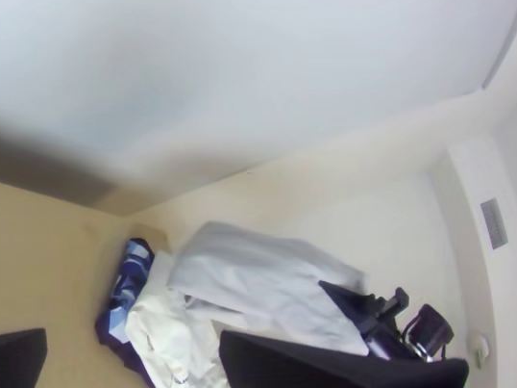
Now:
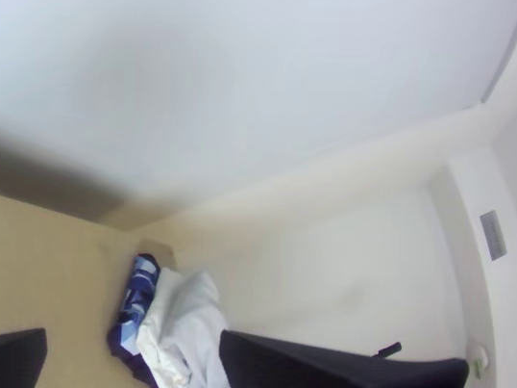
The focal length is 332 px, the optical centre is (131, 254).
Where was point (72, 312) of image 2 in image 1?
[59, 299]
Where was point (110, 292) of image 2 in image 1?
[99, 277]
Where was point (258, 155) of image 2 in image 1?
[253, 138]
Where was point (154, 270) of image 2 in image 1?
[146, 255]
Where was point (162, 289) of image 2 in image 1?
[155, 274]
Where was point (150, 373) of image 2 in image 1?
[140, 361]
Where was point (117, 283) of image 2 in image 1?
[107, 268]
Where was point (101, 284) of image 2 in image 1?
[90, 270]
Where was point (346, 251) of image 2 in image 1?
[344, 238]
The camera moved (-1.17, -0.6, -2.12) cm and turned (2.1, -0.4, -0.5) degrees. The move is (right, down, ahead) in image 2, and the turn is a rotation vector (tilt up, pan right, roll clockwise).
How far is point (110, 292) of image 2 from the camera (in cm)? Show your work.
Match in image 1: (99, 277)
Lens distortion: small
Corrected for the turn = (99, 277) rotated by (-2.1, 0.4, 0.5) degrees = (101, 289)
Disparity in x = 101 - 110 = -9 px, too small to triangulate
Depth by eye: about 53.2 cm
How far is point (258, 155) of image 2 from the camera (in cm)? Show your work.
Match in image 1: (253, 138)
Lens distortion: too large to triangulate
Depth by eye: about 81.9 cm
